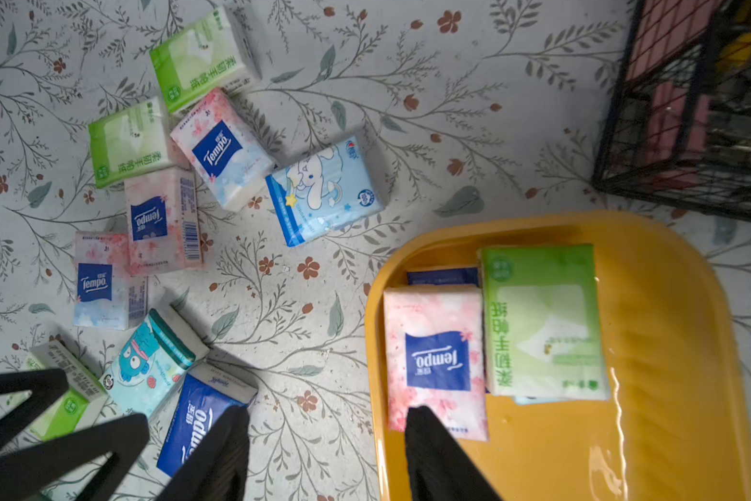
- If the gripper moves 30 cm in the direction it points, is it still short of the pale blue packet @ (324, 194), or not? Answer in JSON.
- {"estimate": false}
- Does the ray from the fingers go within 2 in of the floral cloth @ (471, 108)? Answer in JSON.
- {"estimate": false}
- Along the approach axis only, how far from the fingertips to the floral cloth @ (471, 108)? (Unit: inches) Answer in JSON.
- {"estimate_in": 7.7}
